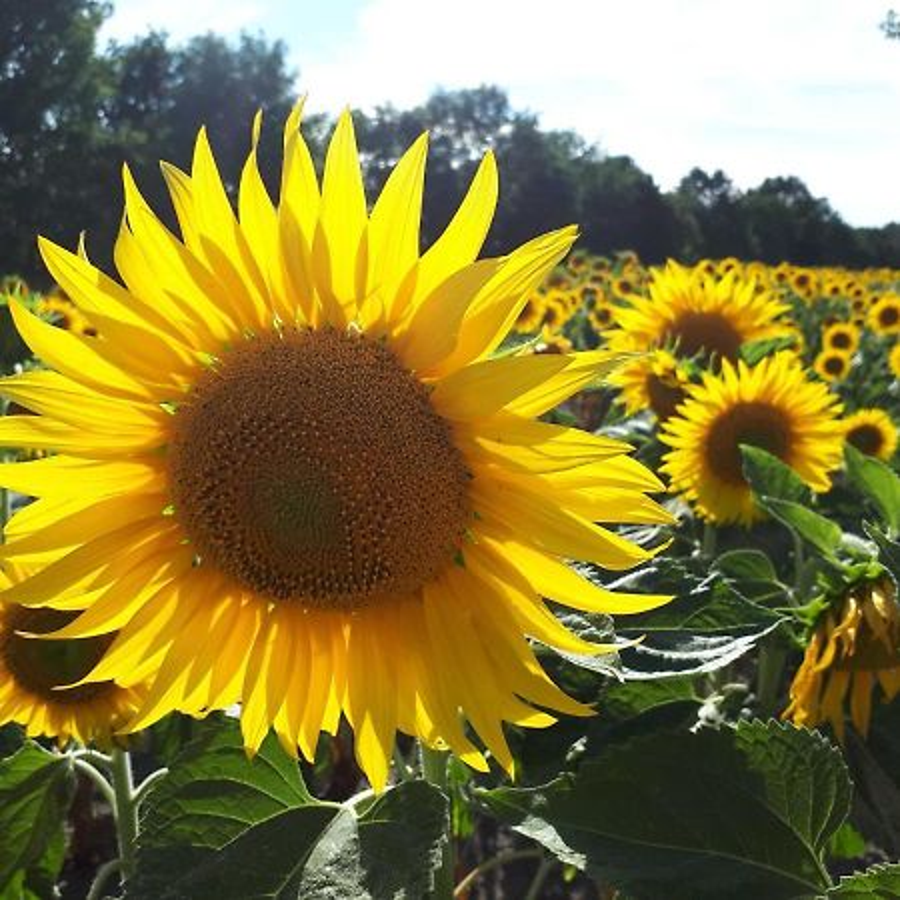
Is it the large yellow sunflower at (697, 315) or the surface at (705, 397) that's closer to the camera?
surface at (705, 397)

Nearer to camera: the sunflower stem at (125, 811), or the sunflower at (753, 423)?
sunflower stem

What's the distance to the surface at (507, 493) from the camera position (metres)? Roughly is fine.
1.2

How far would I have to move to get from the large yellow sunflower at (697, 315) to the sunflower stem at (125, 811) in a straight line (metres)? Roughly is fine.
1.2

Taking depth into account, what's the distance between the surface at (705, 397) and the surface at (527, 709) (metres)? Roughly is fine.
1.0

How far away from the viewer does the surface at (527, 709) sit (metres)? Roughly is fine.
1.3

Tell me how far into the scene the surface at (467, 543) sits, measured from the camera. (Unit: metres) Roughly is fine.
1.3

